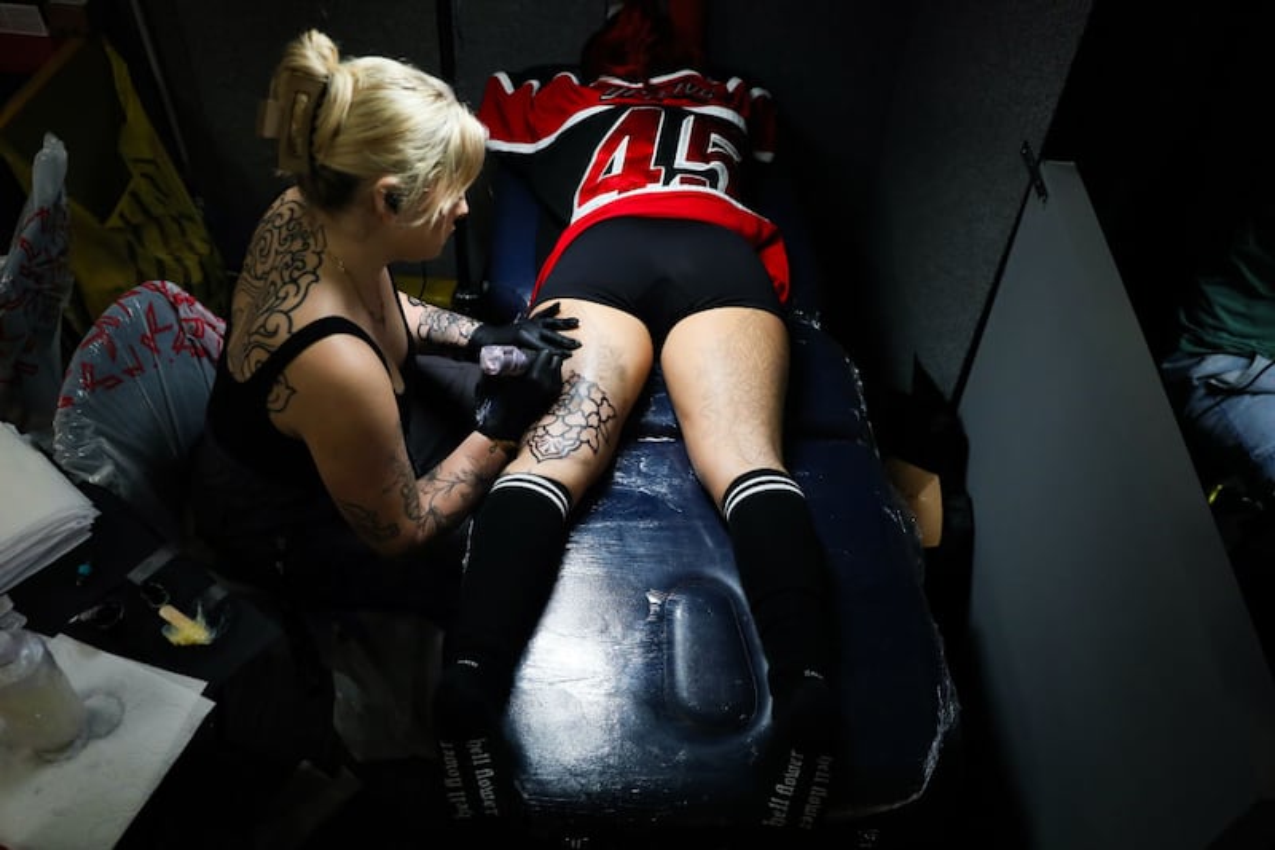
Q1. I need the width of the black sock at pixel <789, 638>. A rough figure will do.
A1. 0.1 m

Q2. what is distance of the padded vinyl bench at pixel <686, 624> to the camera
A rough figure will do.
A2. 1.8 m

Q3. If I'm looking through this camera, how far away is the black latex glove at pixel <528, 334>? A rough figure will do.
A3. 2.0 m

